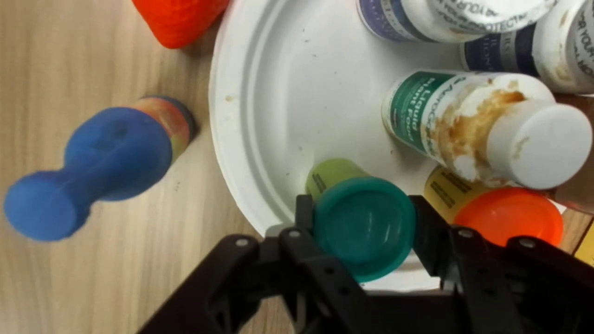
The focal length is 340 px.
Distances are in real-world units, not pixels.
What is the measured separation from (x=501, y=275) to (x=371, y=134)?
0.113 m

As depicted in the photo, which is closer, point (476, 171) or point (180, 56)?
point (476, 171)

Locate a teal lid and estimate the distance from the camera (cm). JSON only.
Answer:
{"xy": [364, 227], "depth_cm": 15.3}

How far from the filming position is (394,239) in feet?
0.505

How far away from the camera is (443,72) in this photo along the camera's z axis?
15.1cm

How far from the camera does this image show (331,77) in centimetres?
18.3

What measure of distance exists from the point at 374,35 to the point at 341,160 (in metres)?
0.068

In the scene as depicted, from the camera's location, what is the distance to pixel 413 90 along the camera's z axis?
0.510 feet

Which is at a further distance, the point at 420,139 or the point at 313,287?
the point at 420,139

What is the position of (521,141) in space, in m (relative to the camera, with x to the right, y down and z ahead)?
(0.066, -0.008, 0.101)

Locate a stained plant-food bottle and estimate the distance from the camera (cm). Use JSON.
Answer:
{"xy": [464, 121], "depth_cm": 11.7}

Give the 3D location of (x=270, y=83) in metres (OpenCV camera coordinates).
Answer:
(-0.014, -0.044, 0.176)

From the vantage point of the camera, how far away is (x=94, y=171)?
0.095 m

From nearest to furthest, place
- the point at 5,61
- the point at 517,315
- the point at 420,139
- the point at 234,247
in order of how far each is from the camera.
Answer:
the point at 517,315 → the point at 234,247 → the point at 420,139 → the point at 5,61

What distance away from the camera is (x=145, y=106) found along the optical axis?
14.1 centimetres

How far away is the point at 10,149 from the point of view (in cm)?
18.1

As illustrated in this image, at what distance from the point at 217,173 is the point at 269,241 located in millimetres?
80

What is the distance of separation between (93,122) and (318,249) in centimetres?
8.7

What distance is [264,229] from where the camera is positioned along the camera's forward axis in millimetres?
188
